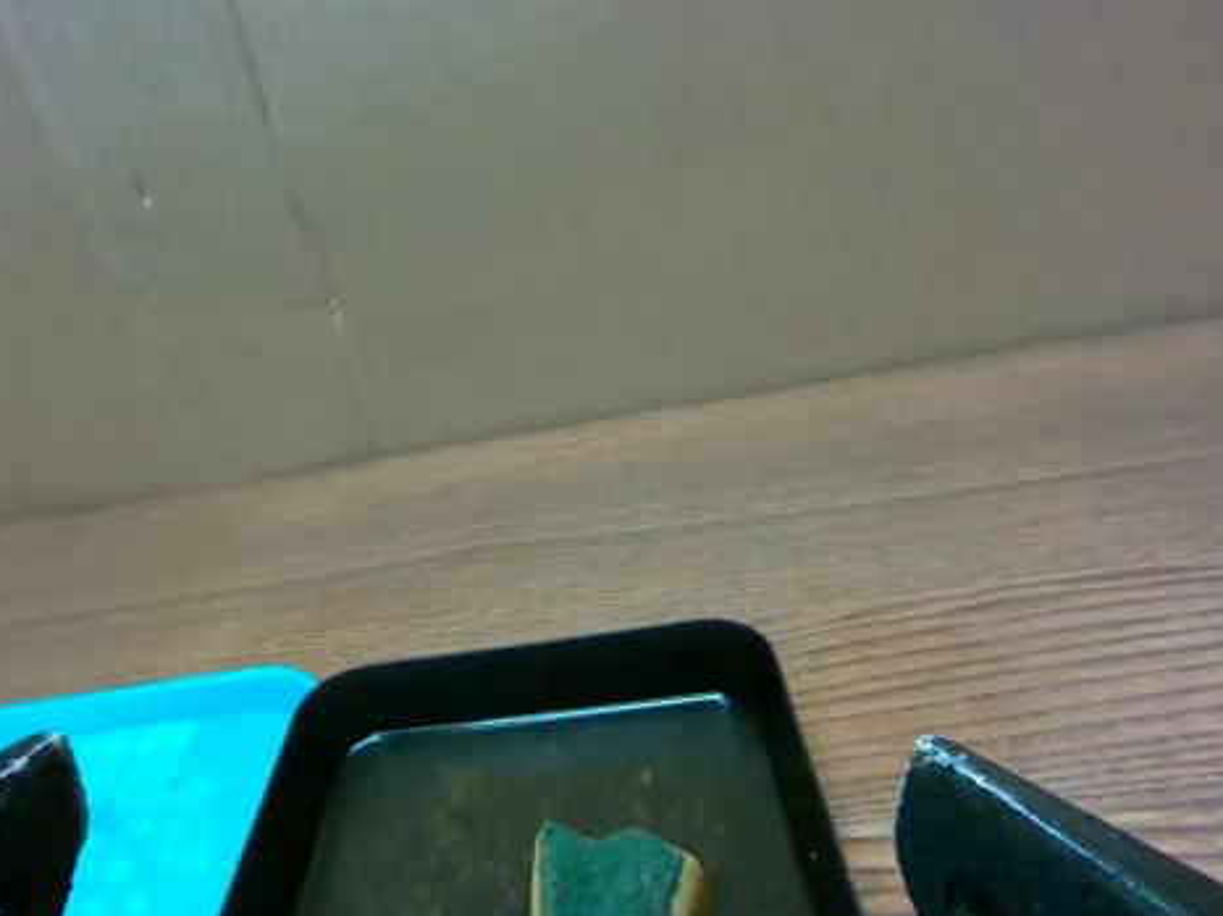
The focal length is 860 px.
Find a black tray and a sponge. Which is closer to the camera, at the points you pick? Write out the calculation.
Black tray: at (426, 772), depth: about 34.4 cm
Sponge: at (618, 893), depth: about 24.9 cm
Comparison: 24.9 < 34.4
Closer to the camera: sponge
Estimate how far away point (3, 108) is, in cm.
55.1
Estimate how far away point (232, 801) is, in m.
0.36
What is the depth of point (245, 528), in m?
0.60
